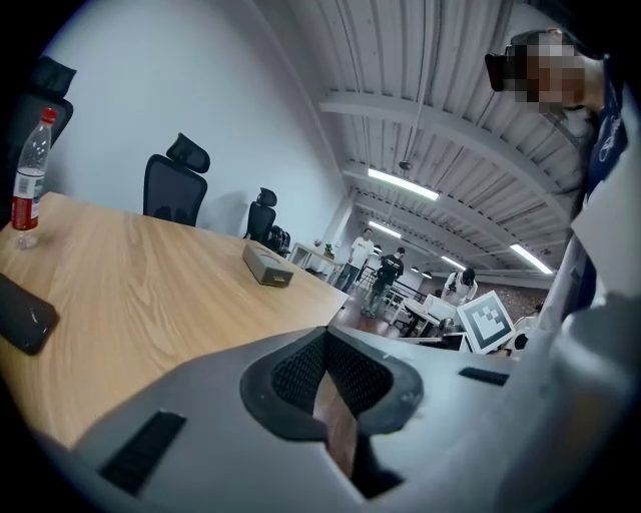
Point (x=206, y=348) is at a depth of 17 cm.
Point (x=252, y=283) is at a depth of 45 cm.
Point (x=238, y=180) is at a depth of 144 cm.
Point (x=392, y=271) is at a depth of 269 cm.
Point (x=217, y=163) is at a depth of 115 cm.
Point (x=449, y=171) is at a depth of 186 cm.
